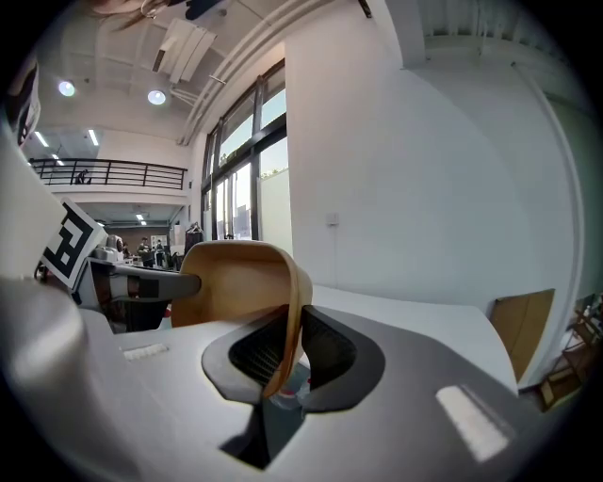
(1) How far does the tabletop @ <415, 315> lie from the point of view of this shot?
Solution: 19.5 inches
